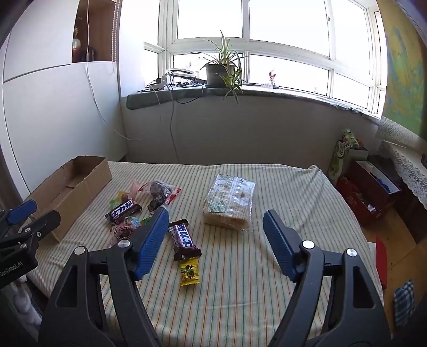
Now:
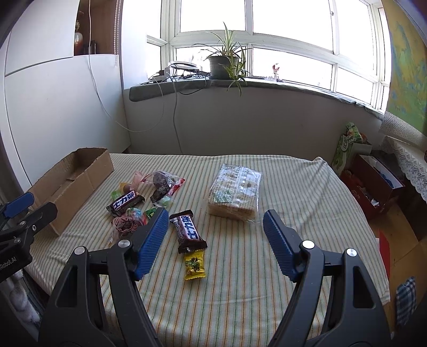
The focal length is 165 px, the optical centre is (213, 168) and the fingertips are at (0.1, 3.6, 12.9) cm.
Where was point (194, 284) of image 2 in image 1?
[189, 290]
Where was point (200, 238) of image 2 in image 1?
[195, 247]
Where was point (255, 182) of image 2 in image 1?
[248, 192]
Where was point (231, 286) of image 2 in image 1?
[224, 292]
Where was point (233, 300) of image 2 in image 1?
[226, 305]
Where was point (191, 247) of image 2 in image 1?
[186, 255]
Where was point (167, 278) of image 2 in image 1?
[163, 283]
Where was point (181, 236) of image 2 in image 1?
[176, 245]
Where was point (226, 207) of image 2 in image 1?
[220, 217]
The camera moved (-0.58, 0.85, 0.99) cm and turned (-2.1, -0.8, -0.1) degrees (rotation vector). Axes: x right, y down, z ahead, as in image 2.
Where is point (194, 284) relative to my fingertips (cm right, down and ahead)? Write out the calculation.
Same point in image 1: (189, 290)
Lens distortion: too large to triangulate
Depth by eye ≈ 16.7 cm
Right of the camera ≈ -2.4 cm
Down from the camera ≈ 14.4 cm
From the fingertips = (right, down, depth) - fingertips = (-2.4, 14.4, 16.7) - (0.1, 3.6, 12.9) = (-2.5, 10.8, 3.8) cm
Between the fingers? no
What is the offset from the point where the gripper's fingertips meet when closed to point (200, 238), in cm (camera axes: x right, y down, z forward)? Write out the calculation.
Same point in image 1: (195, 247)
Lens distortion: small
Corrected for the turn = (195, 247) rotated by (2.1, 0.8, 0.1) degrees = (197, 240)
Parallax in x = 197 - 200 = -3 px, too small to triangulate
Depth by eye ≈ 21.5 cm
Right of the camera ≈ -1.9 cm
Down from the camera ≈ 9.8 cm
From the fingertips = (right, down, depth) - fingertips = (-1.9, 9.8, 21.5) - (0.1, 3.6, 12.9) = (-2.0, 6.2, 8.6) cm
Between the fingers? no
